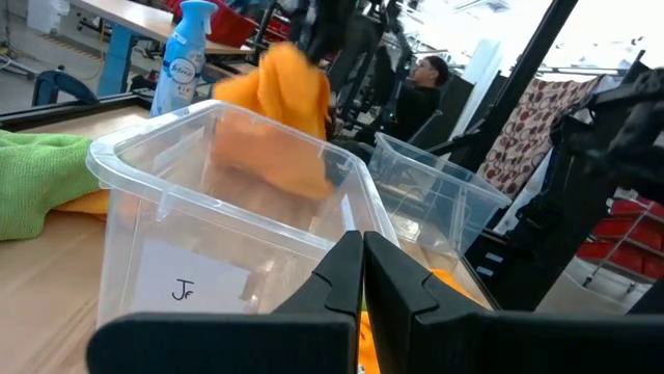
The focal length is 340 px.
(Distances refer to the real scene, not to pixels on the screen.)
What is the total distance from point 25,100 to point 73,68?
37.23 inches

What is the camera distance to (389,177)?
60.6 centimetres

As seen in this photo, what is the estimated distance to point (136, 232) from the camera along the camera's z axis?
192mm

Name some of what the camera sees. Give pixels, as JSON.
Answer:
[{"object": "person", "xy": [425, 77]}]

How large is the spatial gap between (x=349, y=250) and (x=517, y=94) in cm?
78.9

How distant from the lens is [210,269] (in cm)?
20.4

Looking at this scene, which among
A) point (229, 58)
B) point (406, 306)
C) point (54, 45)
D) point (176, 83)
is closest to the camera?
point (406, 306)

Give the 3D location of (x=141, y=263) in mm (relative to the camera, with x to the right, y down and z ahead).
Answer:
(-117, 45, 203)

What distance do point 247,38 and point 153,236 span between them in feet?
7.70

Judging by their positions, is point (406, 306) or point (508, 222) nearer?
point (406, 306)

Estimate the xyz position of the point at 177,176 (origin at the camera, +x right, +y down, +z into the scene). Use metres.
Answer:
(-0.138, -0.012, 0.296)

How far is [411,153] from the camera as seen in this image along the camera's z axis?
0.73 metres

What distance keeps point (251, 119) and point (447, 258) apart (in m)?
0.46

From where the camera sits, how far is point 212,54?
1.93 metres

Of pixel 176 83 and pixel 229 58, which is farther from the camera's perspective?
pixel 229 58

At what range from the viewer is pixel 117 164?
0.579 feet

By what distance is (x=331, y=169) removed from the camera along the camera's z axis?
0.41 metres

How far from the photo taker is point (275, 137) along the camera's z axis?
40.2cm
